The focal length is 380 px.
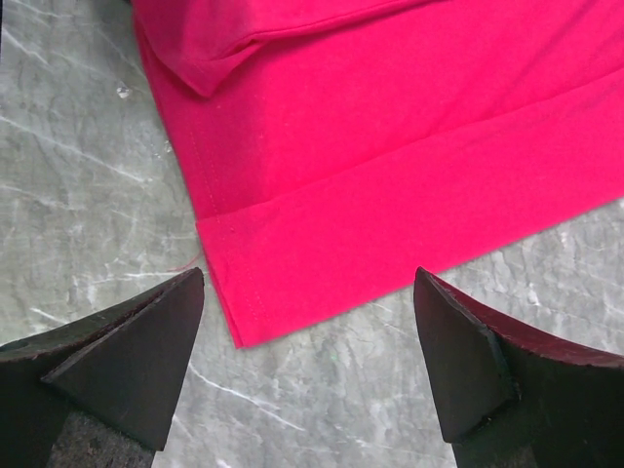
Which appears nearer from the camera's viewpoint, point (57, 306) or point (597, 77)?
point (57, 306)

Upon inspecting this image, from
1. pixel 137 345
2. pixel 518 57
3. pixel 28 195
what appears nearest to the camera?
pixel 137 345

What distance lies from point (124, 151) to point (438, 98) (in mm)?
208

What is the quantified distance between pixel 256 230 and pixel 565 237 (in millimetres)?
218

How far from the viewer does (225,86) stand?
245 millimetres

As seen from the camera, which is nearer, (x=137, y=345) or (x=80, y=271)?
(x=137, y=345)

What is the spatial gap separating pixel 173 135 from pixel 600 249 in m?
0.307

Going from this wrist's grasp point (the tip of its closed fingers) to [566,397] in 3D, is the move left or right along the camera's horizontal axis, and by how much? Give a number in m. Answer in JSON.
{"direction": "right", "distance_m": 0.042}

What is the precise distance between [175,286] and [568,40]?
0.307 m

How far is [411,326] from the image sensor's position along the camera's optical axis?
0.259 metres

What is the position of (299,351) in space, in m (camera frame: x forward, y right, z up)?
(0.251, -0.013, -0.078)

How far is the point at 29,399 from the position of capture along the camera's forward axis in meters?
0.062

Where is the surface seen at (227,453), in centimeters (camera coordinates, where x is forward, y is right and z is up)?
(24.5, -5.9, -14.3)

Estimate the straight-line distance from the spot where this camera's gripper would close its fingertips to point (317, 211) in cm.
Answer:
10.4

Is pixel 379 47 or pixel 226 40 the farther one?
pixel 379 47

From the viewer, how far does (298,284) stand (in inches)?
9.71

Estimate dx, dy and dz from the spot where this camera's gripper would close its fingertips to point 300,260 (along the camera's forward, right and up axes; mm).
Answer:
(98, -7, 0)

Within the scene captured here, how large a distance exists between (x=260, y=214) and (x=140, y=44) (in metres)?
0.132

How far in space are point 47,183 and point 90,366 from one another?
206mm

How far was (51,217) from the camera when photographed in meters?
0.235

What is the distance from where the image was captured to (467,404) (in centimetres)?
9.5

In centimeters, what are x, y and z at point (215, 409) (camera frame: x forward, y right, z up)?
(24.4, -6.6, -11.3)

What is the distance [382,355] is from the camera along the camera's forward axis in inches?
10.11

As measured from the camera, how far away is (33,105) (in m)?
0.234

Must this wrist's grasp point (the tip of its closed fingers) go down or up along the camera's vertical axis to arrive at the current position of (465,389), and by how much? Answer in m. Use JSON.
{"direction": "down", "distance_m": 0.021}

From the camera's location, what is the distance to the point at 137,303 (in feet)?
0.351

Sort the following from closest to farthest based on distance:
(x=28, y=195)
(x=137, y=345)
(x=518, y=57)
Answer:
(x=137, y=345)
(x=28, y=195)
(x=518, y=57)
